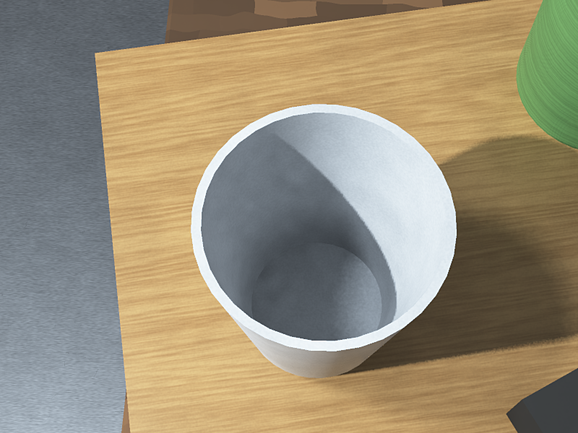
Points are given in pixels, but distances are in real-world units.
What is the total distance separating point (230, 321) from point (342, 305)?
0.044 metres

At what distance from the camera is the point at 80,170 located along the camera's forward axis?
125.1 cm

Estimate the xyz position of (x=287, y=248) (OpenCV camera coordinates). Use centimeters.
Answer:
(0.0, 1.3, 38.5)

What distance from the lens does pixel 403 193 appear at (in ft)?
1.069

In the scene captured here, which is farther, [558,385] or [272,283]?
[272,283]

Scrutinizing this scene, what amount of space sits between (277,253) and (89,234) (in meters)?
0.870

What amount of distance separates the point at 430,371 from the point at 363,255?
0.167 ft

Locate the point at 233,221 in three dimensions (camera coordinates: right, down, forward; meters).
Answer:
(-0.019, 0.002, 0.333)

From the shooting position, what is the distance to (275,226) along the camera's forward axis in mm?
365

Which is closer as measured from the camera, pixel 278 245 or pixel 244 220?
pixel 244 220

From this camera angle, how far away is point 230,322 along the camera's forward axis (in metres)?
0.378

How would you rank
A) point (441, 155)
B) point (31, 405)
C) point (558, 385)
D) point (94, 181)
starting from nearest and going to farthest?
point (558, 385) < point (441, 155) < point (31, 405) < point (94, 181)

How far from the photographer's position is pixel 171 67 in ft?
1.379

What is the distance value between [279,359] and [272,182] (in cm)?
6.1

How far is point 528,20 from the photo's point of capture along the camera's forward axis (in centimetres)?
42.9

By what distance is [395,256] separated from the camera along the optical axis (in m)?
0.352

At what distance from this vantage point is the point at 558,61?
0.369m
